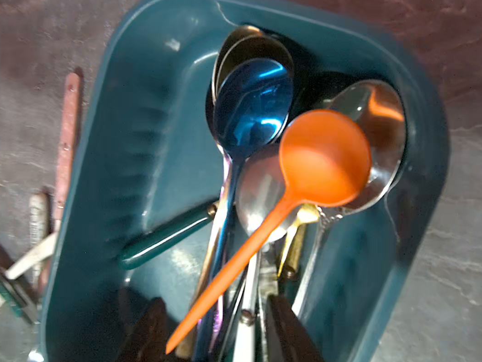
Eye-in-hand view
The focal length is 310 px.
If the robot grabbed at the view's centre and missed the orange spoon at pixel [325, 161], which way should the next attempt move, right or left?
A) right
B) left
A
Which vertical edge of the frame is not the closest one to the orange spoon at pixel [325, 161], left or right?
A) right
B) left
B
